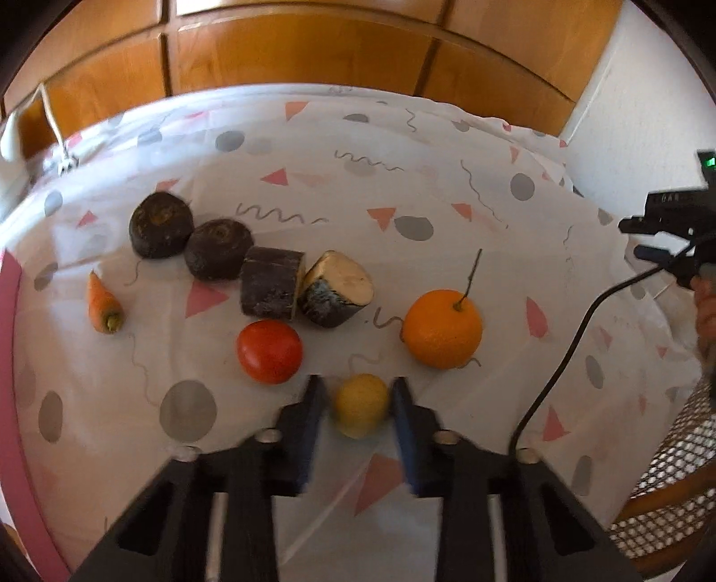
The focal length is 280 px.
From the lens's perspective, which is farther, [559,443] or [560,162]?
[560,162]

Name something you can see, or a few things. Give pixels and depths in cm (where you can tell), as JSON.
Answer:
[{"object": "small yellow fruit", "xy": [360, 404], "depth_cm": 10.2}, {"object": "carrot", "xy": [104, 304]}, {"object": "stem", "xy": [470, 283], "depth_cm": 17.4}, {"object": "red tomato", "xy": [269, 351], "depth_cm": 10.9}]

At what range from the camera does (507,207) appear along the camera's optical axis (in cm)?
24.5

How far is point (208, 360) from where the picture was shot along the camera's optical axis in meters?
0.120

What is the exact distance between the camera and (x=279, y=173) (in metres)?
0.208

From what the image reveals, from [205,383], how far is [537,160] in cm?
49.5

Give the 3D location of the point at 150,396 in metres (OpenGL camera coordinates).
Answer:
(-0.101, -0.042, -0.103)

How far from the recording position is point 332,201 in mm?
199

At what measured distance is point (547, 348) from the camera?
0.165 m

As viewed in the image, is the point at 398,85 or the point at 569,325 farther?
the point at 398,85

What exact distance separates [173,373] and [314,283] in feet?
0.276

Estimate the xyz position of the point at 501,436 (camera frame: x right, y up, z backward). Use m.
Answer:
(0.080, -0.069, -0.125)

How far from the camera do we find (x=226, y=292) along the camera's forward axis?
14.2 centimetres

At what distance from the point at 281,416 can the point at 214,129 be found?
11.19 inches

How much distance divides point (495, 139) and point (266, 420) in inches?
16.35

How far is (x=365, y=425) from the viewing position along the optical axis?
0.335 ft

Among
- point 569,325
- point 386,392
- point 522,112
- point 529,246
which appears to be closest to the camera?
point 386,392

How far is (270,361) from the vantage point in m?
0.108
